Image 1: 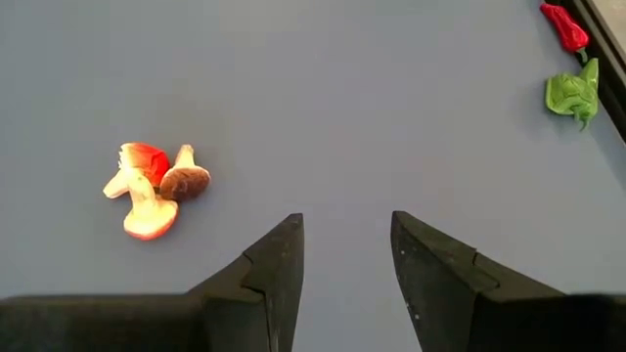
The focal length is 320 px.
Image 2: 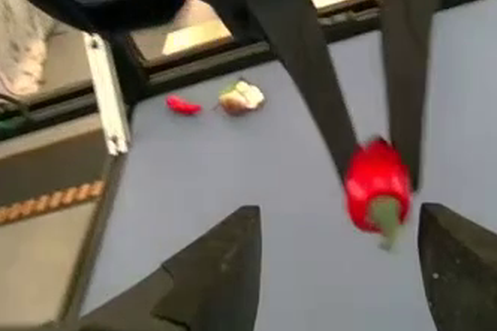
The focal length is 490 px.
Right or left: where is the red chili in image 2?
right
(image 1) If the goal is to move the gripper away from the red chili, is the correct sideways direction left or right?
left
